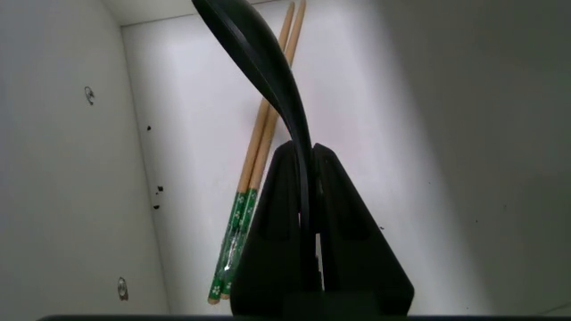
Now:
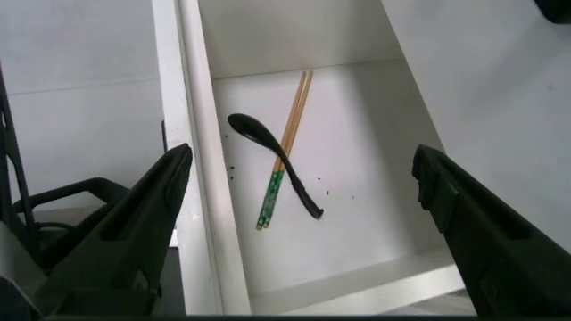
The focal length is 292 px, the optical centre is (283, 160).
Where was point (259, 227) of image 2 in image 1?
[213, 301]
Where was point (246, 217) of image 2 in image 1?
[190, 279]
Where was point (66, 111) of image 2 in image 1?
out of view
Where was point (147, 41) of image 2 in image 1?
out of view
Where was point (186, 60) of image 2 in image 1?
out of view
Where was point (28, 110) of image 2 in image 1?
out of view
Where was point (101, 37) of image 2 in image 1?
out of view
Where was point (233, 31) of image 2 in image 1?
out of view
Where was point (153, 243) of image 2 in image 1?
on the gripper
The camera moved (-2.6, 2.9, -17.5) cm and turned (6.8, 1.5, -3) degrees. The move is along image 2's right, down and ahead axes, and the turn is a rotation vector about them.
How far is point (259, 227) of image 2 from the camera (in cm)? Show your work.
Same point in image 1: (213, 301)
Lens distortion: small
With the camera's turn undone = (213, 301) rotated by (-6.8, -1.5, 3) degrees = (191, 343)
Shift in y = 343 - 227 = 116 px
Pixels from centre = 343 - 160 = 183 px
Depth = (focal length * move down - pixels from centre * move ahead) / shift = (292 * 2.9 - 183 * (-17.5)) / 116 = (846.8 - (-3202.5)) / 116 = 4049.3 / 116 = 34.9 cm
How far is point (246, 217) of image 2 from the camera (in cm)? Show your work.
Same point in image 1: (190, 279)
Lens distortion: small
With the camera's turn undone = (190, 279) rotated by (-6.8, -1.5, 3) degrees = (168, 317)
Shift in y = 317 - 217 = 100 px
Pixels from centre = 317 - 160 = 157 px
Depth = (focal length * move down - pixels from centre * move ahead) / shift = (292 * 2.9 - 157 * (-17.5)) / 100 = (846.8 - (-2747.5)) / 100 = 3594.3 / 100 = 35.9 cm
